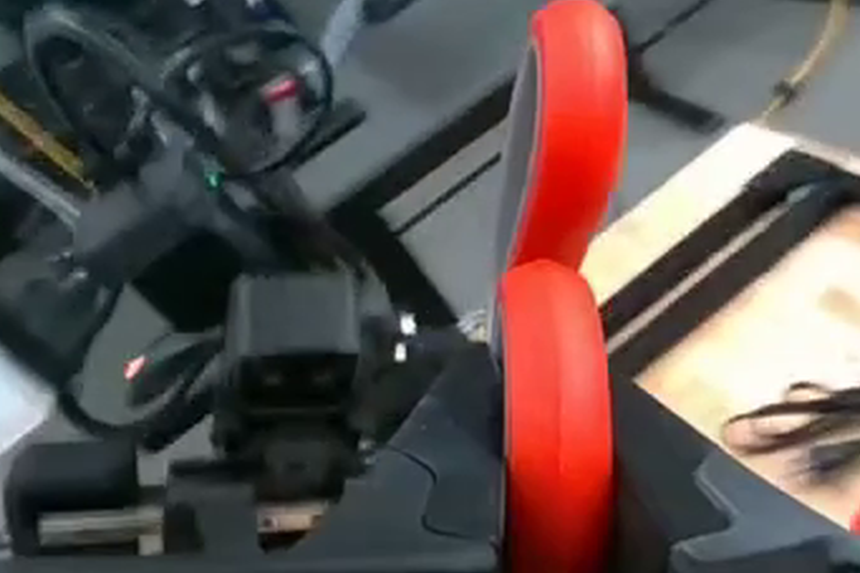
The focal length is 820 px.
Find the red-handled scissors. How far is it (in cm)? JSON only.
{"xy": [553, 329], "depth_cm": 9.1}
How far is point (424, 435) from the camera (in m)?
0.084
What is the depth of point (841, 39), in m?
2.422
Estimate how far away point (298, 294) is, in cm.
29.3
